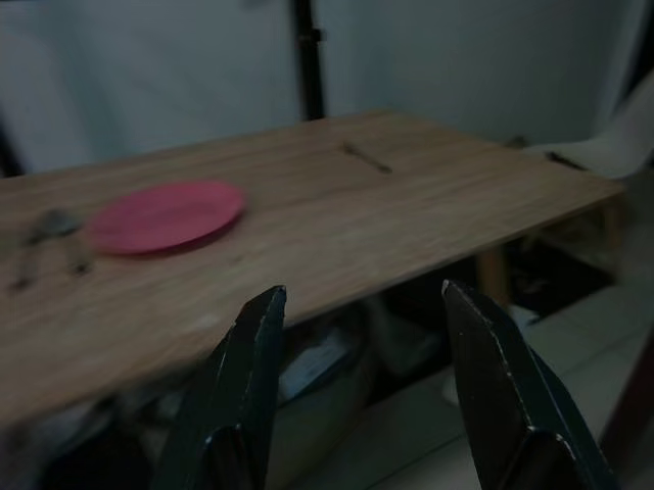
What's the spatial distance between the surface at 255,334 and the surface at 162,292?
They're about 0.358 m apart.
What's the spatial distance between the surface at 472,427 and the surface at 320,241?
They're about 0.394 m apart.
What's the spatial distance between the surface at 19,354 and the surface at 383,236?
They're about 0.365 m apart.
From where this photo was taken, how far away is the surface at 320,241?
0.477 m, roughly.
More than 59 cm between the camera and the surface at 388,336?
yes
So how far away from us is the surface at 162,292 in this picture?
Close to 0.409 m.
